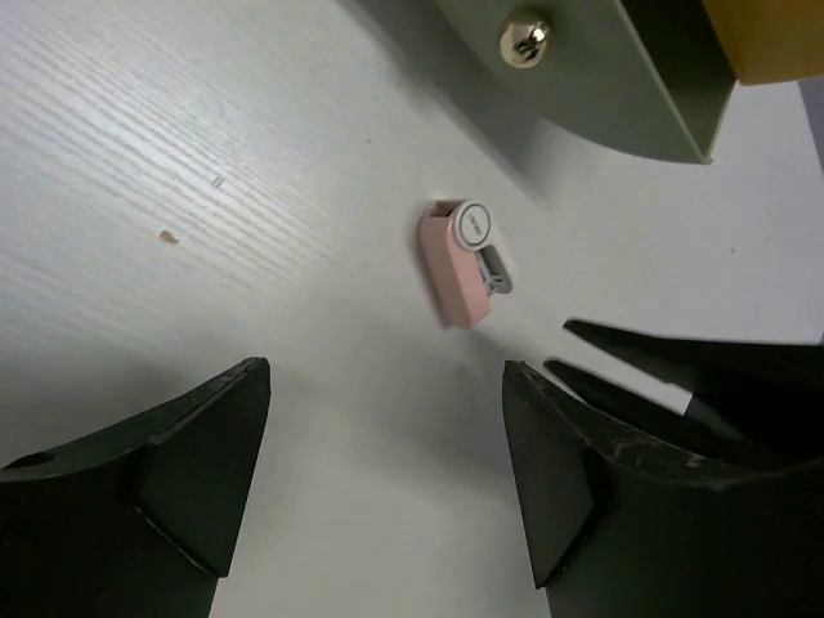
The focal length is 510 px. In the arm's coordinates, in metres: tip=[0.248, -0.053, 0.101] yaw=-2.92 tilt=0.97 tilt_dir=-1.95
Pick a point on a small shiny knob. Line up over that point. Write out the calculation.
Small shiny knob: pixel (524, 31)
Where the gripper would land: (258, 329)
Gap right in the image ~ 0.086 m
Gap up in the image ~ 0.122 m
Image right, in the arm's axes = (cos(yaw), sin(yaw)) = (cos(-2.92), sin(-2.92)) = (-0.976, -0.220)
Image up, in the arm's axes = (-sin(yaw), cos(yaw)) = (0.220, -0.976)
Move = gap right * image right + gap up * image up = 0.086 * (-0.976, -0.220) + 0.122 * (0.220, -0.976) = (-0.057, -0.138) m
Target = tip + move = (0.248, -0.053) + (-0.057, -0.138) = (0.191, -0.191) m
Length of the move = sqrt((-0.057)**2 + (-0.138)**2) = 0.149 m
Lined up before moving (within 0.02 m)? 0.149 >= 0.02, so no
